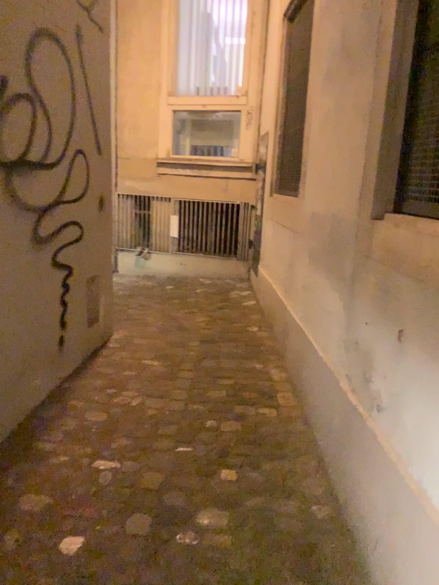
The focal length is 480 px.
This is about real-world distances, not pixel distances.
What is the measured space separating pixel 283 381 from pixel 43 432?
1.25m

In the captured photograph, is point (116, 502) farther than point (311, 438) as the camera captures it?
No

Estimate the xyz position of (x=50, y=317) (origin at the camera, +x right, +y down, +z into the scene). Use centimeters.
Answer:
(-84, 16, 242)

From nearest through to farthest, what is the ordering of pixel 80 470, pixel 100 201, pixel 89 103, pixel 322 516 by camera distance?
1. pixel 322 516
2. pixel 80 470
3. pixel 89 103
4. pixel 100 201

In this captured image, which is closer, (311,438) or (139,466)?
(139,466)

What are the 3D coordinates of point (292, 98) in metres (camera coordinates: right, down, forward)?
(0.48, -1.22, 3.14)

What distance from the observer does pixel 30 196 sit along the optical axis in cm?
213

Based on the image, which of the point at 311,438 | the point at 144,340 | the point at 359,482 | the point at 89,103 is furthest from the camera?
the point at 144,340

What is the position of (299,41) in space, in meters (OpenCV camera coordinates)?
(0.51, -1.54, 3.03)

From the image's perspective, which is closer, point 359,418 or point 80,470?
point 359,418

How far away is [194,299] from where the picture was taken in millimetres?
4172

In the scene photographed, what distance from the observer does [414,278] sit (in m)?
1.24

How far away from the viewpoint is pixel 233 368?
9.22ft

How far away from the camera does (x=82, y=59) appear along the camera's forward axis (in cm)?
253

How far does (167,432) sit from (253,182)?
9.94 feet

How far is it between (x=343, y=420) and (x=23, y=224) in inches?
60.7

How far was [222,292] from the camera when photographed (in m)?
4.39

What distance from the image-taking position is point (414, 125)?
4.61 ft

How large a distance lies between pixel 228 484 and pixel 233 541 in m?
0.27

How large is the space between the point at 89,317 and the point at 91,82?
1.34 metres

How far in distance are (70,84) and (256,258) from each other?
105 inches

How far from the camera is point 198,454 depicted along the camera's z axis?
2016 mm

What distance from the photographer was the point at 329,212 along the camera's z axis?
2.01 metres
